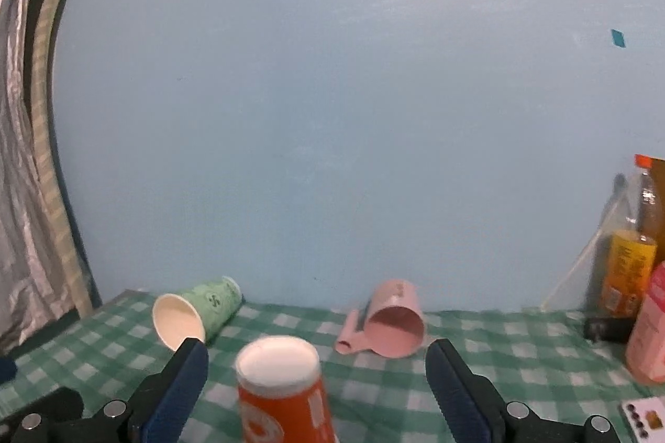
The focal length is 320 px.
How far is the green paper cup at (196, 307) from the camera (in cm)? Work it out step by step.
Physical span ≈ 7.1 cm
Opposite edges: (191, 288), (207, 341)
Span in pixels = √((207 − 191)² + (341 − 288)²) = 55 px
Depth = focal length × physical span ÷ span in pixels = 320 × 7.1 ÷ 55 = 41.3 cm
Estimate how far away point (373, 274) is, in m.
0.484
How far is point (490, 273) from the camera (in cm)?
44.3
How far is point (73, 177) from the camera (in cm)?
55.8
